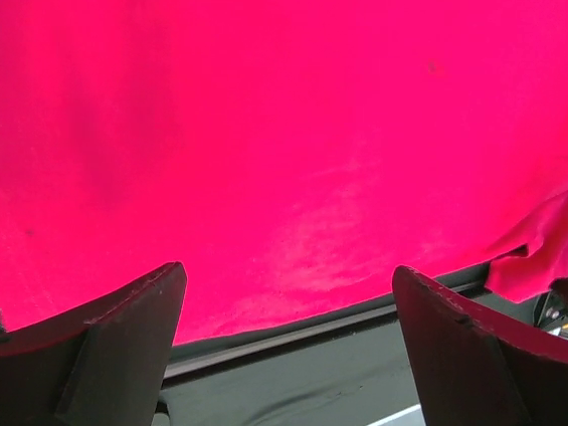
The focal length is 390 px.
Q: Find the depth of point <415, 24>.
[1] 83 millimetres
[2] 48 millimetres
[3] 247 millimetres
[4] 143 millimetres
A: 3
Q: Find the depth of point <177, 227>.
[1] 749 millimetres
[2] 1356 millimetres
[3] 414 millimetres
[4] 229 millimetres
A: 4
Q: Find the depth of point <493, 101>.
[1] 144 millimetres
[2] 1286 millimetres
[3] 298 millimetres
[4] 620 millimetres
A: 3
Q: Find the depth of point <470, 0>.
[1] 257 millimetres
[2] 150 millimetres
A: 1
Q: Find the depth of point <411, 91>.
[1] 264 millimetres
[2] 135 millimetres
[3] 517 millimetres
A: 1
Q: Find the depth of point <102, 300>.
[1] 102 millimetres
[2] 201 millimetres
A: 1
